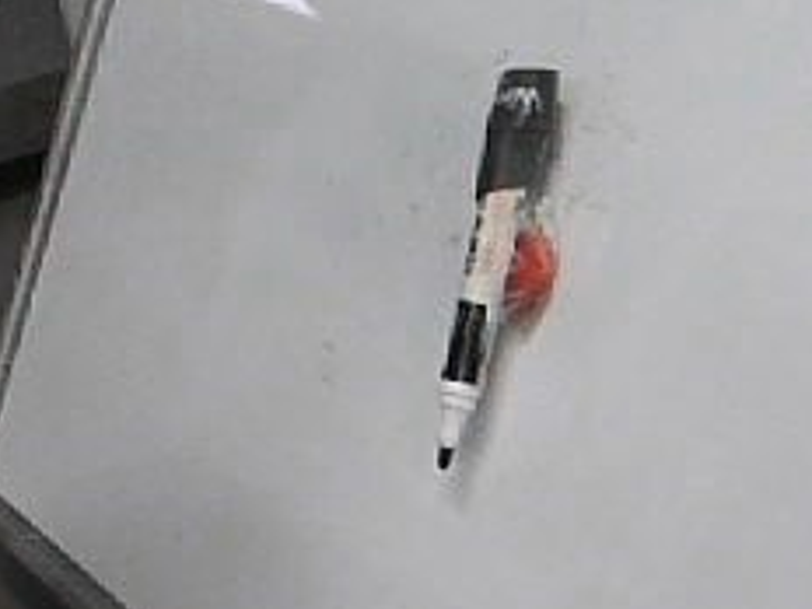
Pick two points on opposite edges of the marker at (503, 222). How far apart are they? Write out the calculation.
True size ≈ 13.0 cm
Edges: (463, 436), (532, 71)
Size in pixels = √((532 − 463)² + (436 − 71)²) = 371 px
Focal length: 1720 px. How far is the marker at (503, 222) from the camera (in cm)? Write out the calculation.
Depth = focal length × true size / size in pixels = 1720 × 13.0 / 371 = 60.3 cm
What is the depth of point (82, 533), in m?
0.832
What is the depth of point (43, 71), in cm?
89.8
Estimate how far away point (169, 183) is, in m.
0.794
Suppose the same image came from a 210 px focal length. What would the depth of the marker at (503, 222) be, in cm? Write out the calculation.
Depth = focal length × true size / size in pixels = 210 × 13.0 / 371 = 7.4 cm
